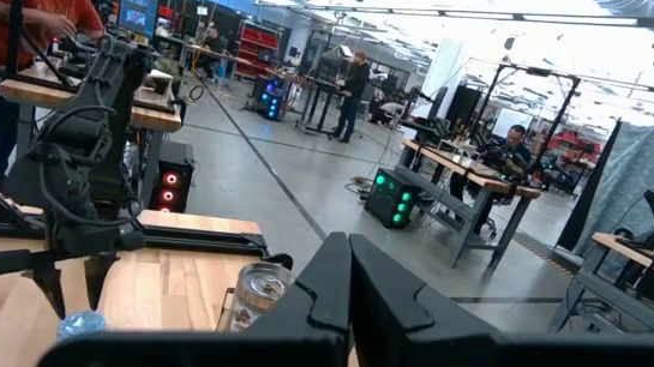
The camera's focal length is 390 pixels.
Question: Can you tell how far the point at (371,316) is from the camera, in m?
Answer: 0.080 m

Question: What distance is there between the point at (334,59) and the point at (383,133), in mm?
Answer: 1310 mm

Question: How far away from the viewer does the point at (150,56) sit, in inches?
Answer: 26.6 in

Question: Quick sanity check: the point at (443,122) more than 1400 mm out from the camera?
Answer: Yep

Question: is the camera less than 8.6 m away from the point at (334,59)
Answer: Yep

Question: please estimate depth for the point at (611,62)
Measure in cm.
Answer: 467.5 cm

